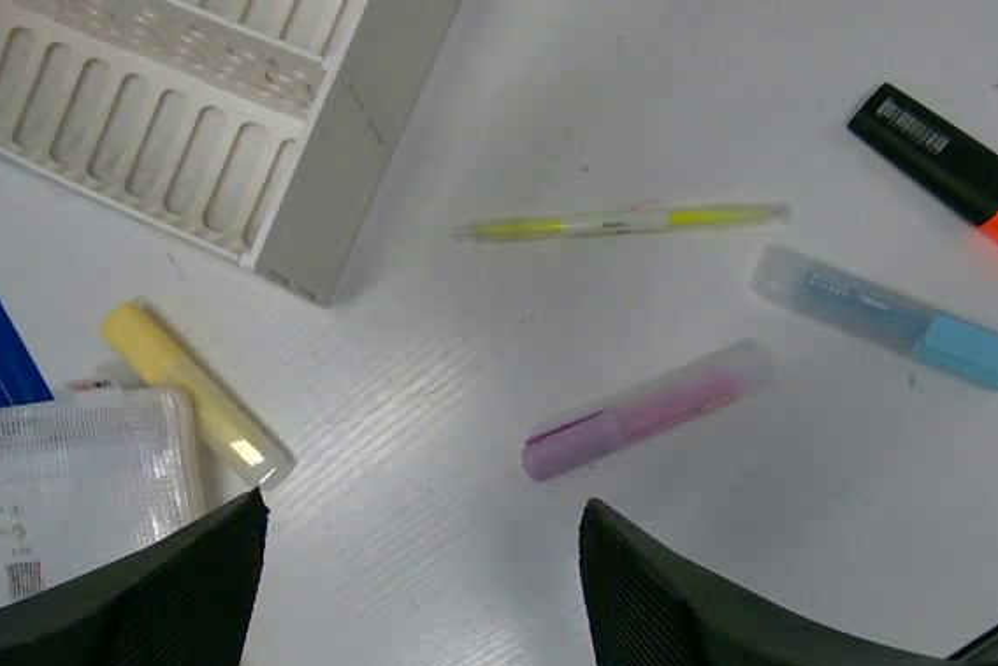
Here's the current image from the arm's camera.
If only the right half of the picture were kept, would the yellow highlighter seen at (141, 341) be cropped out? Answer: Yes
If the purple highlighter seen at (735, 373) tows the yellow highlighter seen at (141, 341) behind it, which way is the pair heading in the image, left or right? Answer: Right
